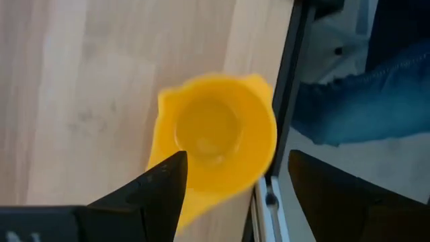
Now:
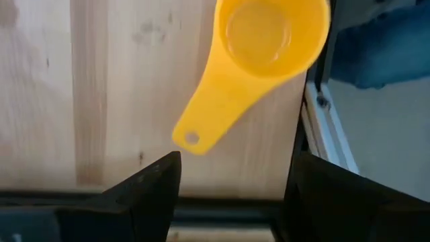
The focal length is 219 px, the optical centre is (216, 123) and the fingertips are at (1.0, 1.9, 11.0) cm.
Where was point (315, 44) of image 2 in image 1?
[265, 156]
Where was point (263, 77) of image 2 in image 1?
[208, 194]
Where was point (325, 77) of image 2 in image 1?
[276, 171]
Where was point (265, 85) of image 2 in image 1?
[210, 201]
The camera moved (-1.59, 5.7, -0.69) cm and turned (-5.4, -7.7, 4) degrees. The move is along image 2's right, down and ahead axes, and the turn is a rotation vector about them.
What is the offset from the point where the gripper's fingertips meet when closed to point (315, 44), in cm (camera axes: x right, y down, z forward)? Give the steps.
Match in image 1: (265, 156)
Lens distortion: small
With the camera's turn undone = (265, 156) rotated by (5.4, 7.7, -4) degrees = (298, 131)
Disparity in y = 131 - 44 = 87 px
Pixels from centre = 131 - 123 = 8 px
Depth = (focal length * move down - pixels from centre * move ahead) / disparity = (219 * 5.7 - 8 * (-0.69)) / 87 = (1248.3 - (-5.52)) / 87 = 1253.82 / 87 = 14.4 cm
Right of the camera = (x - centre x) * depth / focal length = (315 - 216) * 14.4 / 219 = 6.5 cm
Down from the camera = (y - centre y) * depth / focal length = (44 - 123) * 14.4 / 219 = -5.2 cm
From the fingertips = (right, down, depth) - fingertips = (6.5, -5.2, 14.4) - (1.0, 1.9, 11.0) = (5.5, -7.1, 3.4) cm
Between the fingers? no
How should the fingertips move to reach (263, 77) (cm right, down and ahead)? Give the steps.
Match in image 1: (208, 194)
Lens distortion: small
With the camera's turn undone = (208, 194) rotated by (5.4, 7.7, -4) degrees = (242, 171)
Disparity in y = 171 - 77 = 94 px
Pixels from centre = 171 - 123 = 48 px
Depth = (focal length * move down - pixels from centre * move ahead) / disparity = (219 * 5.7 - 48 * (-0.69)) / 94 = (1248.3 - (-33.12)) / 94 = 1281.42 / 94 = 13.6 cm
Right of the camera = (x - centre x) * depth / focal length = (263 - 216) * 13.6 / 219 = 2.9 cm
Down from the camera = (y - centre y) * depth / focal length = (77 - 123) * 13.6 / 219 = -2.9 cm
From the fingertips = (right, down, depth) - fingertips = (2.9, -2.9, 13.6) - (1.0, 1.9, 11.0) = (1.9, -4.8, 2.6) cm
Between the fingers? no
